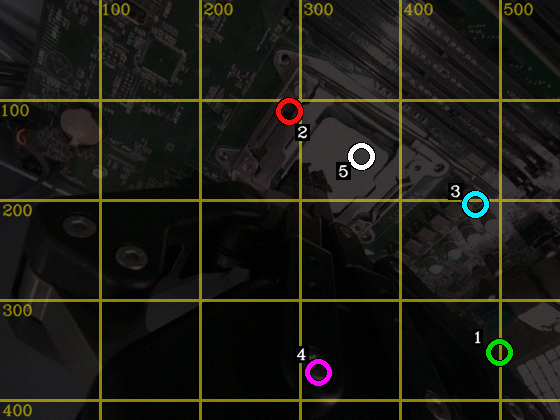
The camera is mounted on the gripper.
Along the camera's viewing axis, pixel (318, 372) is six centimetres out.
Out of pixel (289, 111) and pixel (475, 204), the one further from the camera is pixel (475, 204).
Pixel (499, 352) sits twenty-three centimetres from the camera.
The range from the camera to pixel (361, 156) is seventeen centimetres.
